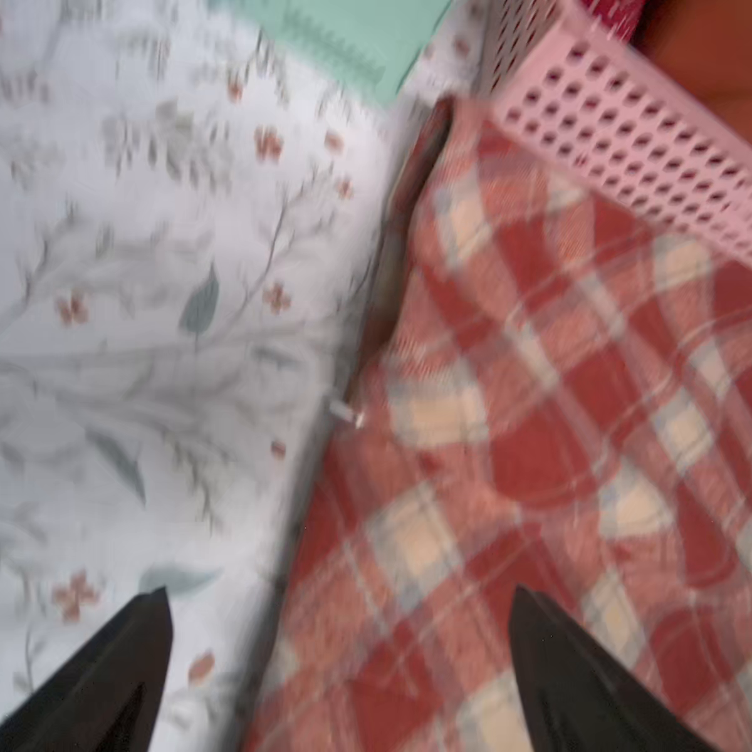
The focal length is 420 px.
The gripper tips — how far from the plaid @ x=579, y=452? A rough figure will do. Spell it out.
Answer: twenty centimetres
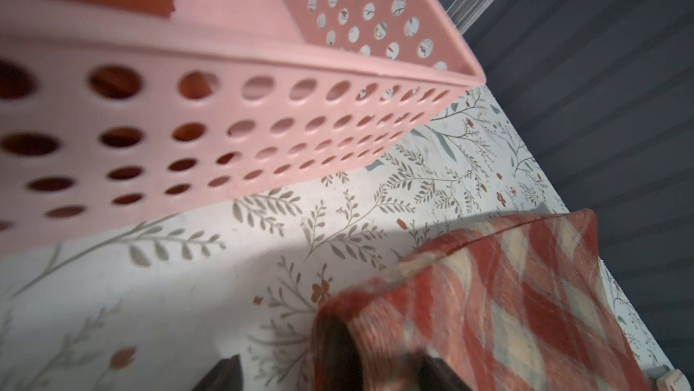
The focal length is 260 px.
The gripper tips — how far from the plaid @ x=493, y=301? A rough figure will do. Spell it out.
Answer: fifteen centimetres
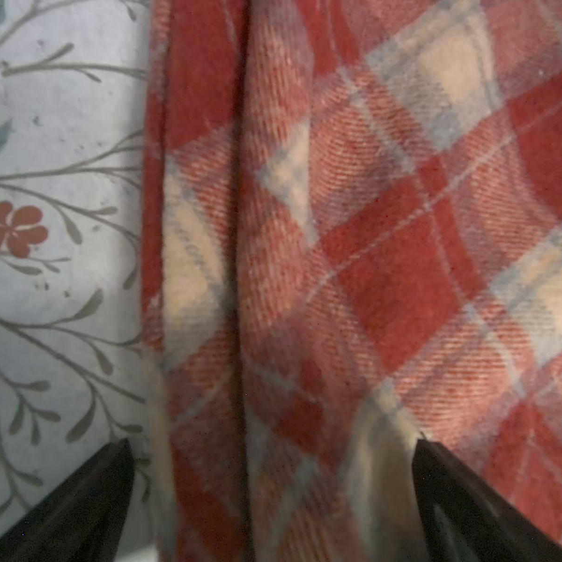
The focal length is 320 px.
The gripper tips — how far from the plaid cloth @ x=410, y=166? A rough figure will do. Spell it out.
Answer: ten centimetres
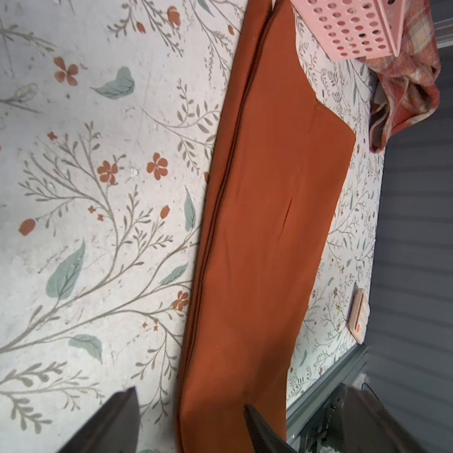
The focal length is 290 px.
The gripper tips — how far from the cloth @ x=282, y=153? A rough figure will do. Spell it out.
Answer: twenty-six centimetres
